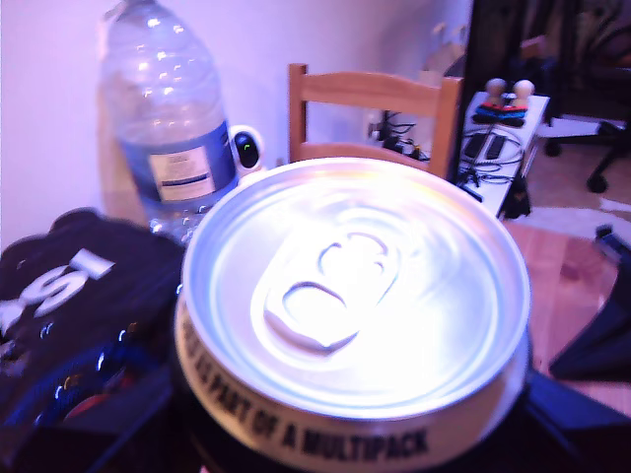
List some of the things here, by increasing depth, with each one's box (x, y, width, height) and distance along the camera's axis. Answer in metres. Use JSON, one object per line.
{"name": "clear plastic water bottle", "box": [102, 0, 136, 243], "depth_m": 0.555}
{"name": "white security camera", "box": [229, 125, 35, 57], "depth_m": 0.748}
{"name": "wooden chair", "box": [289, 64, 172, 114], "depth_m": 0.790}
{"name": "black office chair", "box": [545, 26, 86, 167], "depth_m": 1.924}

